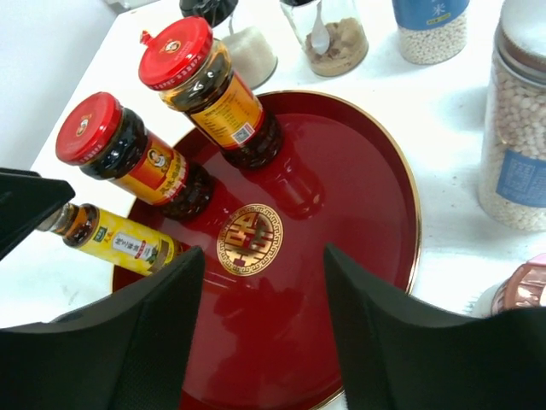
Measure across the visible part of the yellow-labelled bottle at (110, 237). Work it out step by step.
Actual span ~ 3.8 cm
Edges: (102, 258), (119, 216)
Span in pixels = sqrt((119 - 102)**2 + (258 - 216)**2) = 45 px
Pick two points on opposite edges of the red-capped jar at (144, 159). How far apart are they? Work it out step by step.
Actual span ~ 14.2 cm
Edges: (67, 117), (210, 195)
Span in pixels = sqrt((210 - 67)**2 + (195 - 117)**2) = 163 px
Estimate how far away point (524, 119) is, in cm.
13.7
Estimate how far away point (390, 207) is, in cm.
26.3
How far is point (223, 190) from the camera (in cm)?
35.3
